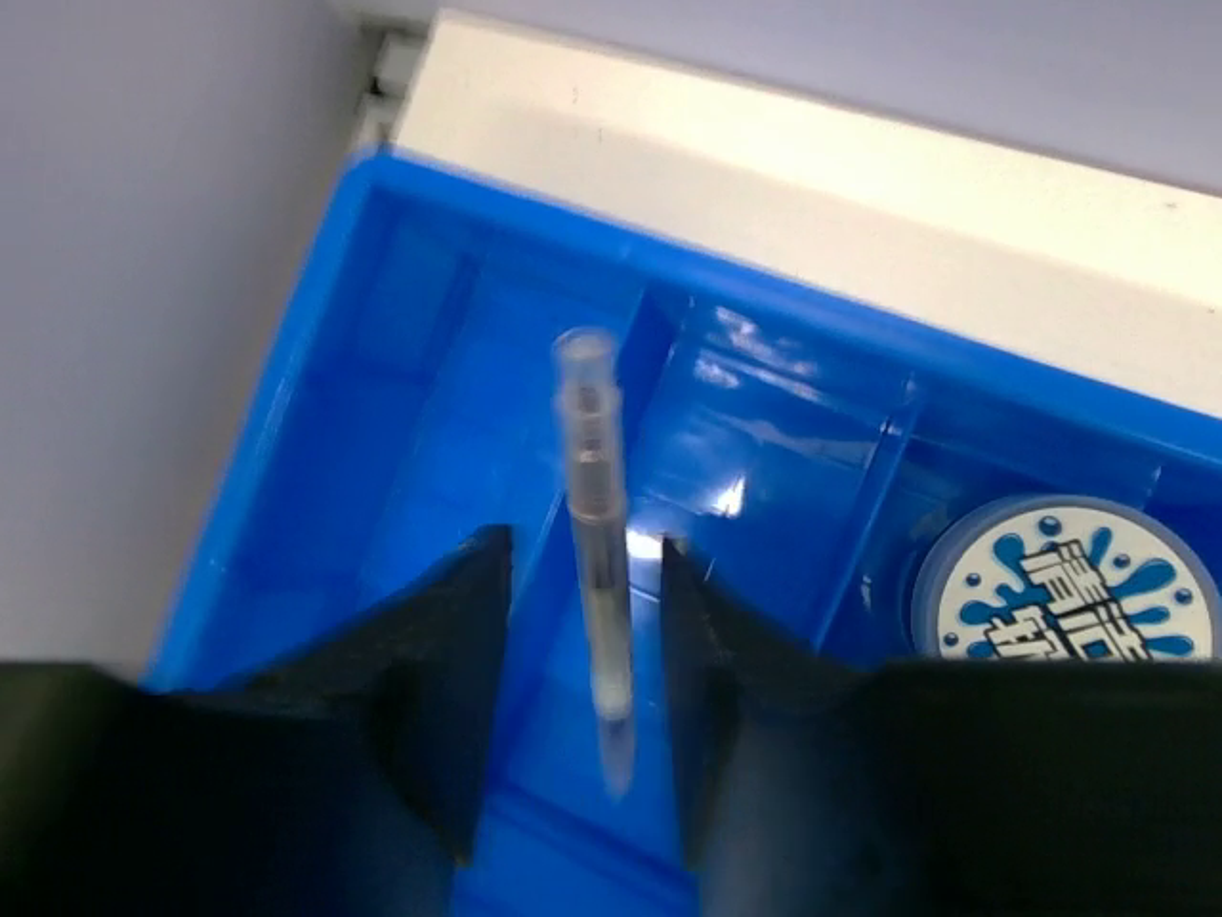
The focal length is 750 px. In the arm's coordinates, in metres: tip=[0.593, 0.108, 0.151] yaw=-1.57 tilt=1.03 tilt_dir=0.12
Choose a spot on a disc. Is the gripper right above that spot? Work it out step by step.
Disc: at (1060, 583)
Where the gripper would land: (662, 556)
Offset right in the image ≈ 0.102 m
Offset up in the image ≈ -0.007 m
Image right, in the arm's axes = (cos(yaw), sin(yaw)) = (cos(-1.57), sin(-1.57)) = (0.001, -1.000)
Image up, in the arm's axes = (-sin(yaw), cos(yaw)) = (1.000, 0.001)
Move = offset right · image right + offset up · image up = 0.102 · (0.001, -1.000) + (-0.007) · (1.000, 0.001) = (-0.007, -0.102) m
Target = tip + move = (0.593, 0.108) + (-0.007, -0.102) = (0.586, 0.006) m
Length of the move = √((-0.007)² + (-0.102)²) = 0.102 m
Lined up (within 0.02 m)? 0.102 ≥ 0.02, so no
